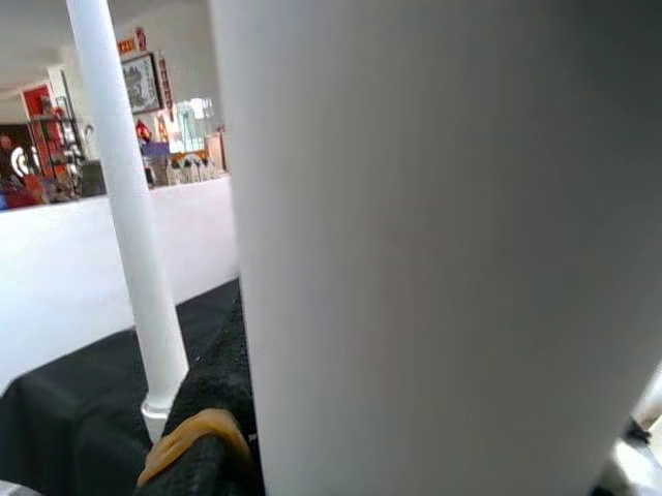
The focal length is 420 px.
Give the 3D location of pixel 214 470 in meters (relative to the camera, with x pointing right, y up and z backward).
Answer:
(-0.017, -0.033, -0.060)

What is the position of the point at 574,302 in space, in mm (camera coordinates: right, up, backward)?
(30, -7, -50)

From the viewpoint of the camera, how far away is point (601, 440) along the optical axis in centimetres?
6.2

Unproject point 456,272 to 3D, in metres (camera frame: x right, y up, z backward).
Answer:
(0.015, -0.004, -0.049)

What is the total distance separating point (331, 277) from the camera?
52 mm

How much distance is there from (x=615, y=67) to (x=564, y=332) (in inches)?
1.19

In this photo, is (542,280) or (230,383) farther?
(230,383)

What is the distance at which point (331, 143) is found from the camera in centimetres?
4.8

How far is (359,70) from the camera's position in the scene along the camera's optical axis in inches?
1.78

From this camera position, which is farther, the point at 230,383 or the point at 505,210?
the point at 230,383

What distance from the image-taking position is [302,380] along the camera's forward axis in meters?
0.058

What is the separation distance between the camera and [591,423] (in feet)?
0.193

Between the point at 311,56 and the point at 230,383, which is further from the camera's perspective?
the point at 230,383

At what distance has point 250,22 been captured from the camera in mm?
48

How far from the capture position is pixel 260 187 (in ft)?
0.175

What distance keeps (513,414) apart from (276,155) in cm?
4.6

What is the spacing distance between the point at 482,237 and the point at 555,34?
0.071 ft

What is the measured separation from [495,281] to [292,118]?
0.100ft

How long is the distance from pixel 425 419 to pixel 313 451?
0.059 feet

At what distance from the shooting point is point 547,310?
0.164 feet
